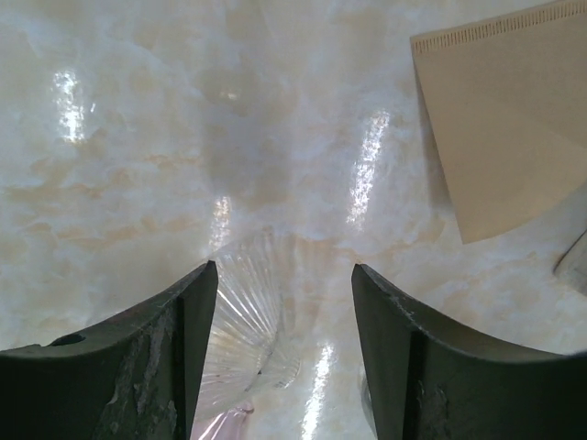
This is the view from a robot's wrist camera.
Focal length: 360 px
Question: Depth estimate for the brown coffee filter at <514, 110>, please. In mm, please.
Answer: About 186 mm.

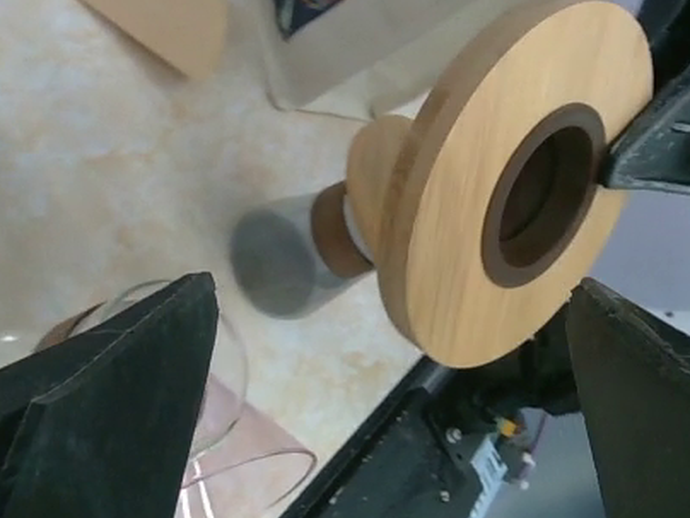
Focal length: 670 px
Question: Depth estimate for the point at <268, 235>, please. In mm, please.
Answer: About 516 mm.

